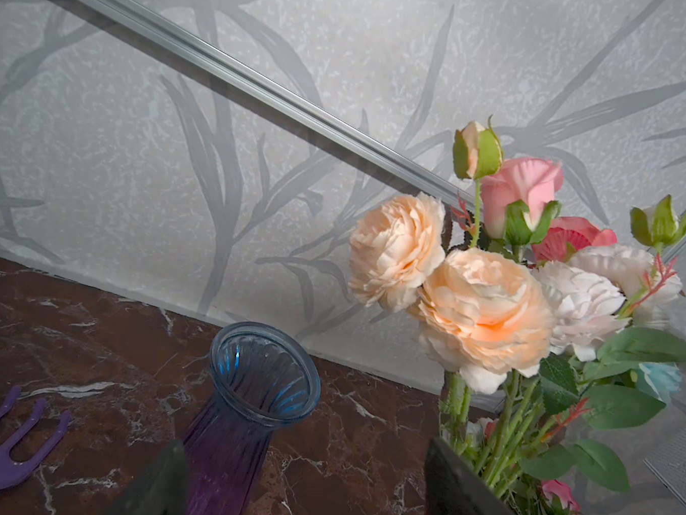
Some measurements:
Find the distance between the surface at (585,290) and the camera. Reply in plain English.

Estimated at 25.9 cm.

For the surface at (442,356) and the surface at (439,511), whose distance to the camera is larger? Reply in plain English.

The surface at (442,356) is the farther one.

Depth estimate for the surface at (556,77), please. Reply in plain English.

It's about 59.3 cm away.

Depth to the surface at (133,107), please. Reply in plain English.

Estimated at 46.4 cm.

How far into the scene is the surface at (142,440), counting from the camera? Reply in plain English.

Around 38.5 cm.

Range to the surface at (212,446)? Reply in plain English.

28.0 cm or so.

